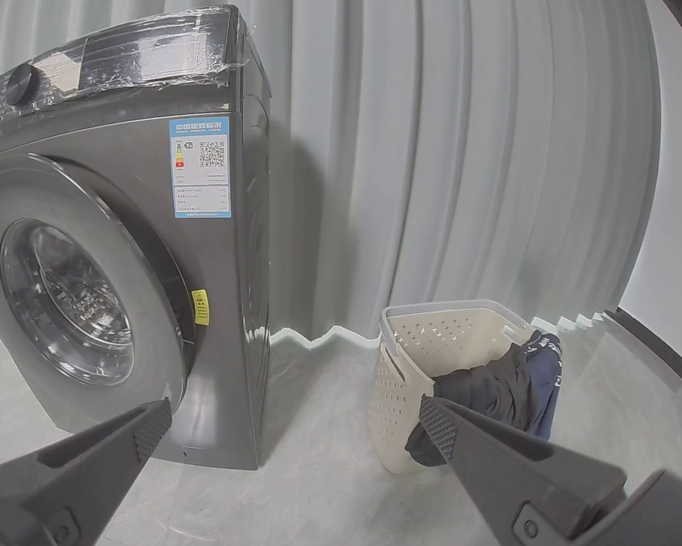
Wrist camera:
**How far away from the viewer does the spot at pixel (454, 386) sit?**
From where the picture was taken, the spot at pixel (454, 386) is about 15.8 inches away.

**Say how far the spot at pixel (464, 49) is from the spot at pixel (474, 395).**
distance from the spot at pixel (464, 49) to the spot at pixel (474, 395) is roughly 36.2 inches

**Quick one: how much further out is the spot at pixel (464, 49) than the spot at pixel (474, 395)?**
Measured from the camera, the spot at pixel (464, 49) sits behind the spot at pixel (474, 395) by 9.6 inches.

**Find the distance between the spot at pixel (216, 82) and the camera.**
Along the camera's viewing axis, the spot at pixel (216, 82) is 8.1 inches out.

**Tell me the distance from the viewpoint to the spot at pixel (356, 175).**
The range from the camera to the spot at pixel (356, 175) is 32.9 inches.

**From this vantage point, how far off is the spot at pixel (212, 495)?**
The spot at pixel (212, 495) appears at a camera distance of 17.5 inches.

**What's the distance between the spot at pixel (212, 495) and the spot at pixel (216, 82)?**
The estimated distance from the spot at pixel (216, 82) to the spot at pixel (212, 495) is 29.4 inches.

